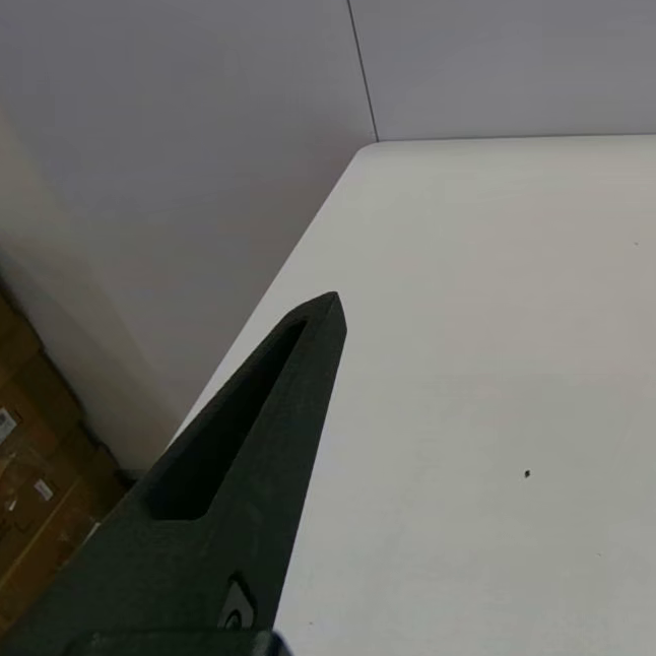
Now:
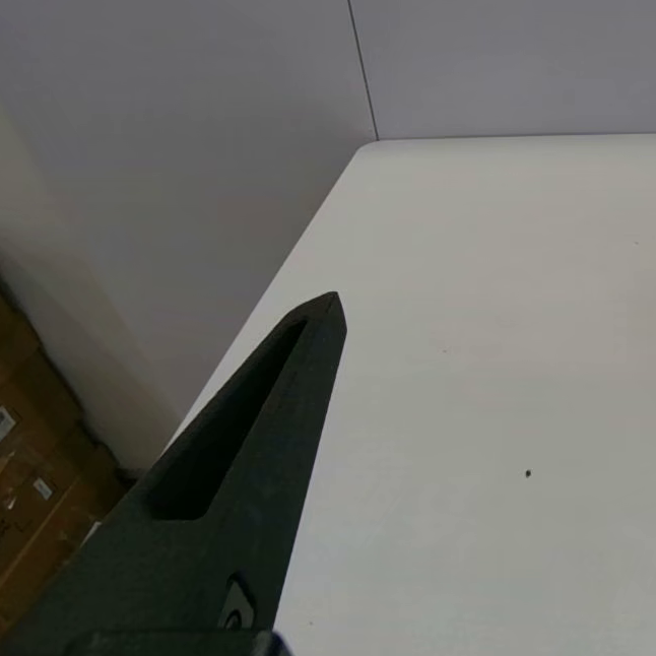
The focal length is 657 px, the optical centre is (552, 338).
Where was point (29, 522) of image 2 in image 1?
[31, 523]
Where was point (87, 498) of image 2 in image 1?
[88, 499]
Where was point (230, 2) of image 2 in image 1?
[230, 5]
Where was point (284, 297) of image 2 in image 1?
[284, 299]
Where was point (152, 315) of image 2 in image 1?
[153, 316]
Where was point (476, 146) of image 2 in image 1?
[476, 148]
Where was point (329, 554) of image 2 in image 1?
[329, 555]
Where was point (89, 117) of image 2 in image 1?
[90, 119]
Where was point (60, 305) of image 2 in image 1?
[61, 306]
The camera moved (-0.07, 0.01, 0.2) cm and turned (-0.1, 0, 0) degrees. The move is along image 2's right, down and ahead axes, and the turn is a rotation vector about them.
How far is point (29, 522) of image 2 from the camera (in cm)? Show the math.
In image 1: (31, 523)
Lens distortion: too large to triangulate
Depth by eye ≈ 110.3 cm
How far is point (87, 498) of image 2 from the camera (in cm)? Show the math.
In image 1: (88, 499)
Lens distortion: small
Corrected for the turn = (88, 499) rotated by (0.1, 0, 0) degrees = (88, 498)
Shift in x = 88 - 87 = 1 px, too small to triangulate
Depth by eye ≈ 123.0 cm
